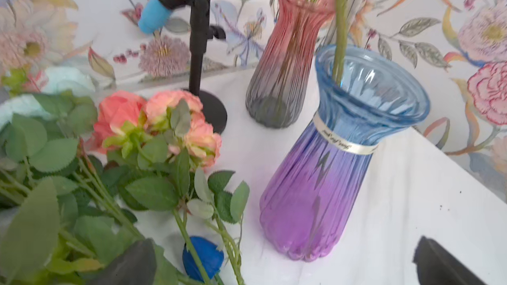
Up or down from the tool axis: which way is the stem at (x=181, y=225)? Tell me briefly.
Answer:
Move down.
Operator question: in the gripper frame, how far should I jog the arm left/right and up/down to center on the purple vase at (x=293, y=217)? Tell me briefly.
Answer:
Move the gripper 0.8 cm right and 14.1 cm down.
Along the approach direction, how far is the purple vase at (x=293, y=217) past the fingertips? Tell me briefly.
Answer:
Close to 14.1 cm.
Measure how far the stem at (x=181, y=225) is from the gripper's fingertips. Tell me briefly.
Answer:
About 21.9 cm straight-line.
